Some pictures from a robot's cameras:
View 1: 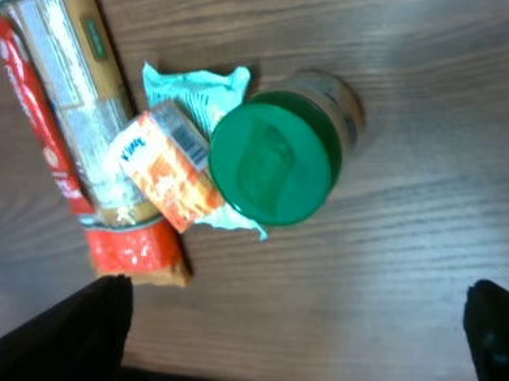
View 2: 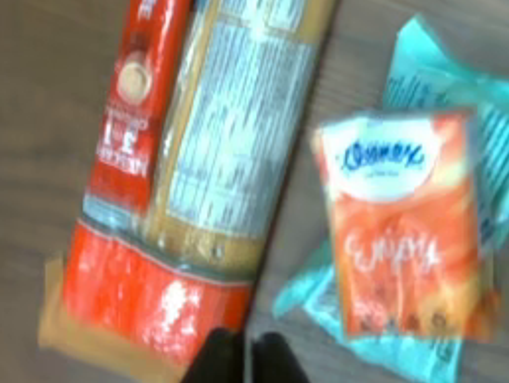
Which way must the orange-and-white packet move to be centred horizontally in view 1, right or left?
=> Right.
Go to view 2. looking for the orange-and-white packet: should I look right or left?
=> Right.
